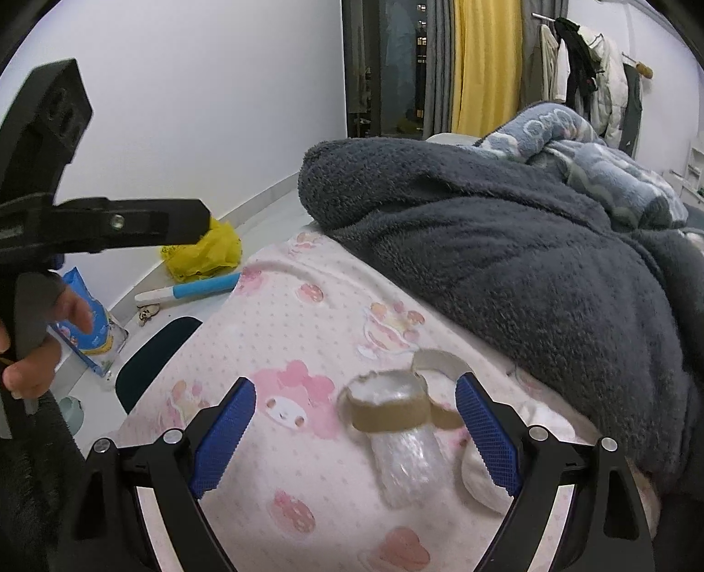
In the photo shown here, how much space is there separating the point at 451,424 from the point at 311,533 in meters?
0.108

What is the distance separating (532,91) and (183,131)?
5.927 ft

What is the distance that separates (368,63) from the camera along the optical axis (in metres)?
1.781

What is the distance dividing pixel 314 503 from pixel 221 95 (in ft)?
4.788

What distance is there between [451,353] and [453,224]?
0.110 meters

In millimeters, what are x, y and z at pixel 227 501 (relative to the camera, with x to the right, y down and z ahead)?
(-73, 123, 114)

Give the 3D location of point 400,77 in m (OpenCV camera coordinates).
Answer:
(0.389, -1.734, 1.836)

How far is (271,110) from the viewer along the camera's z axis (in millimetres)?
1334

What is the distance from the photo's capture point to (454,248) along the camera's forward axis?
0.219 m

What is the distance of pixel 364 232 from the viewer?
0.893 feet

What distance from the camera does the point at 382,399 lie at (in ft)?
0.428

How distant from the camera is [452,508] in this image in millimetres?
113

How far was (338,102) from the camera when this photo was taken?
75.90 inches

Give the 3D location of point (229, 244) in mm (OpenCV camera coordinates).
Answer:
(-483, -170, 1029)

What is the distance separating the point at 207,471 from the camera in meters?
0.062

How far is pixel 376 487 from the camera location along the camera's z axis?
12.6 centimetres

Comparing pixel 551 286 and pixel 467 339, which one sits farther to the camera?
pixel 467 339

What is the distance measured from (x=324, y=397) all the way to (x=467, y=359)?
0.107 m

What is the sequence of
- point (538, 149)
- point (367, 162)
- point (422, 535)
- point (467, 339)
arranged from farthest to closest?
point (538, 149) → point (367, 162) → point (467, 339) → point (422, 535)

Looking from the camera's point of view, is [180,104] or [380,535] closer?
[380,535]

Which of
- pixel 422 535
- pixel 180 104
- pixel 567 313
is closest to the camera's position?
pixel 422 535

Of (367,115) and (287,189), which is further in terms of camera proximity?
(367,115)

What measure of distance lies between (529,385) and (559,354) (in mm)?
37
